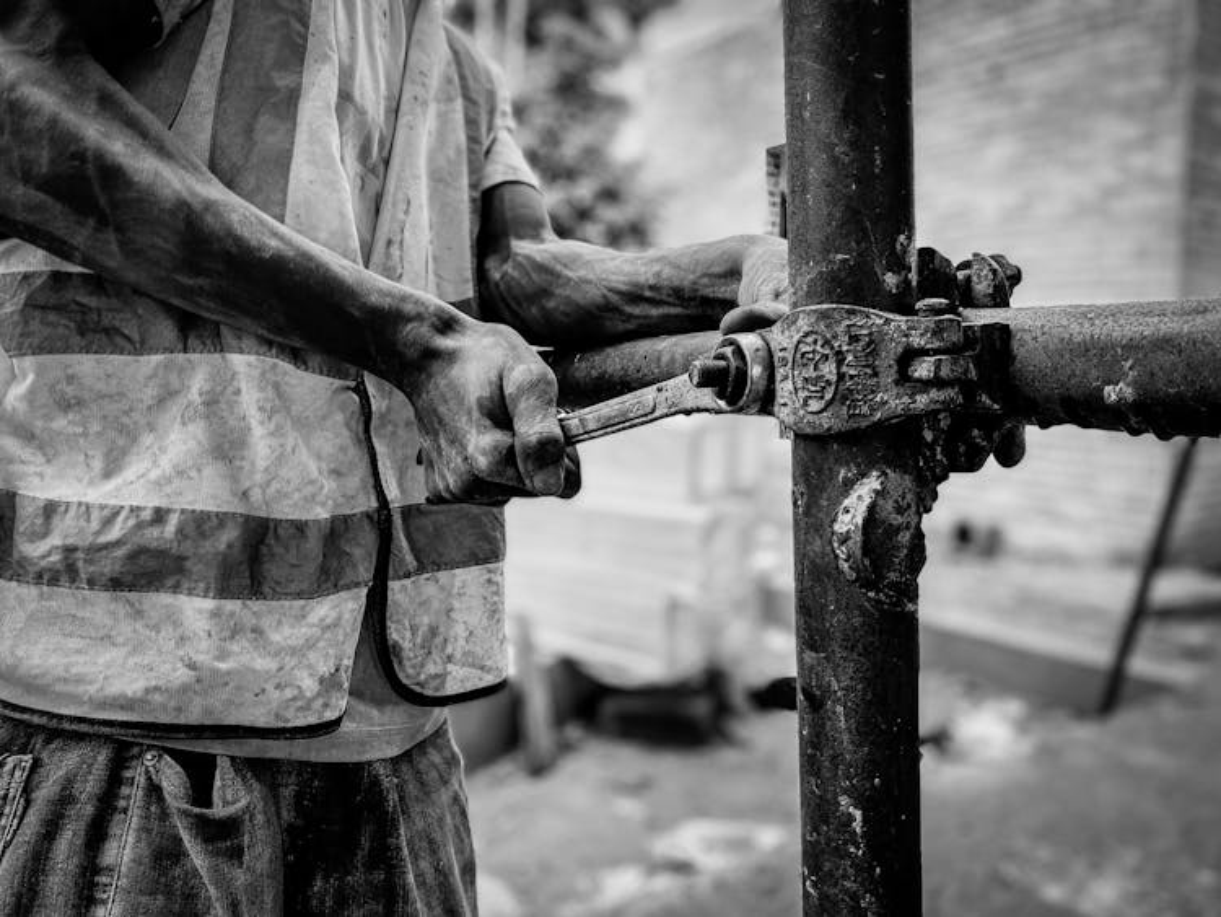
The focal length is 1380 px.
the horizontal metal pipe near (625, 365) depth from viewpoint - 61.4 cm
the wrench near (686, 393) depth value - 52.7 cm
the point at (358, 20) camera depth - 66.4 cm
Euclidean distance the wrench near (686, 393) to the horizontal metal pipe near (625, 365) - 9.1 cm
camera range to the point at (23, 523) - 59.0 cm
